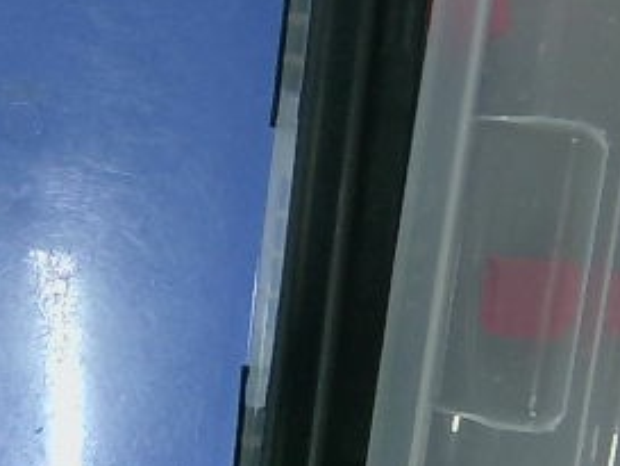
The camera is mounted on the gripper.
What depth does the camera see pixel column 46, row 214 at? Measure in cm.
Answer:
Approximately 45.1 centimeters.
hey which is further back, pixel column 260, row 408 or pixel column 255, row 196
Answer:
Pixel column 255, row 196.
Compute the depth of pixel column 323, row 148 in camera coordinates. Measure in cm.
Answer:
Approximately 28.1 centimeters.
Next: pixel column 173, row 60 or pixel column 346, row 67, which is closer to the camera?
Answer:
Pixel column 346, row 67.
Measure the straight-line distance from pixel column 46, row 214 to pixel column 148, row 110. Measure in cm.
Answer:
Approximately 6.3 centimeters.
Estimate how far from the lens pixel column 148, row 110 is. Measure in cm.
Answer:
Approximately 45.1 centimeters.
